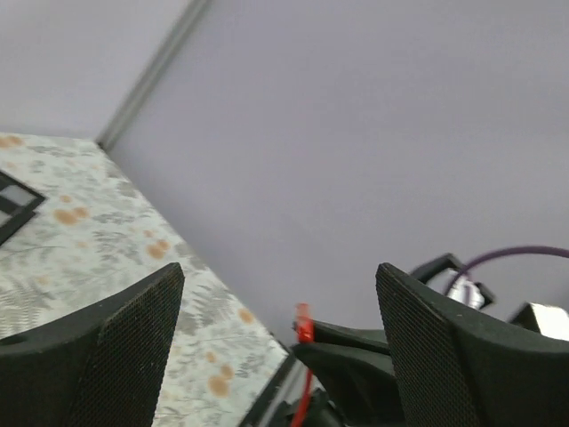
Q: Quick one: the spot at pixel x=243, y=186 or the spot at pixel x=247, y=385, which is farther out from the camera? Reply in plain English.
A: The farther one is the spot at pixel x=243, y=186.
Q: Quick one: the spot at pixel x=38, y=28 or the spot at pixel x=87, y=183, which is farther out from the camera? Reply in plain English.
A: The farther one is the spot at pixel x=87, y=183.
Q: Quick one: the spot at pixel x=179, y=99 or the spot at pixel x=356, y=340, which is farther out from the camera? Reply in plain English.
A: The farther one is the spot at pixel x=179, y=99.
